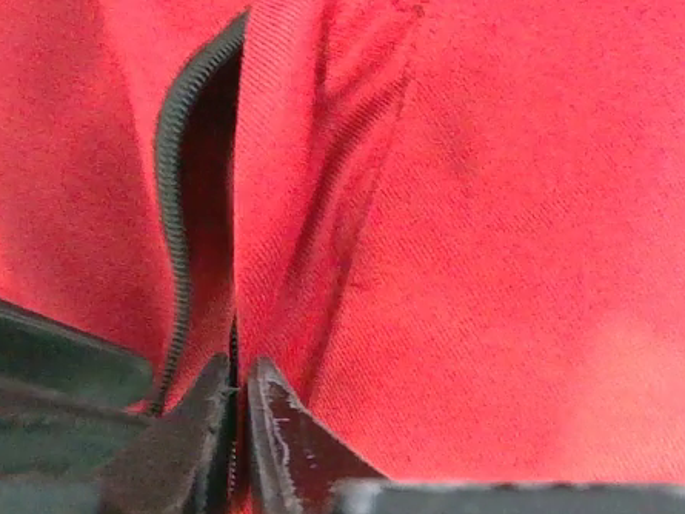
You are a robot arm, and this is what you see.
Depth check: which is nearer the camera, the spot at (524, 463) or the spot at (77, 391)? spot at (77, 391)
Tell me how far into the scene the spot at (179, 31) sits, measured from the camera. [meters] 0.179
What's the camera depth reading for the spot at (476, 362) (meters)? 0.174
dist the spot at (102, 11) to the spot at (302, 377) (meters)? 0.119
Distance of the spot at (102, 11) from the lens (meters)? 0.187
